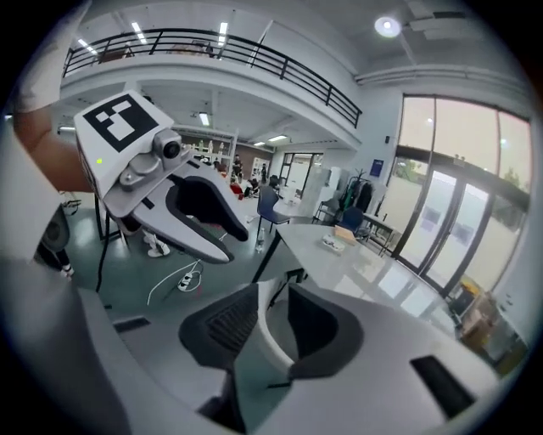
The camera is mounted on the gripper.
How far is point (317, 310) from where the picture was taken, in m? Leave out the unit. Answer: 0.11
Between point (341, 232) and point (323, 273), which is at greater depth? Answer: point (341, 232)
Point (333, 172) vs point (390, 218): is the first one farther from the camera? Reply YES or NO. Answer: YES
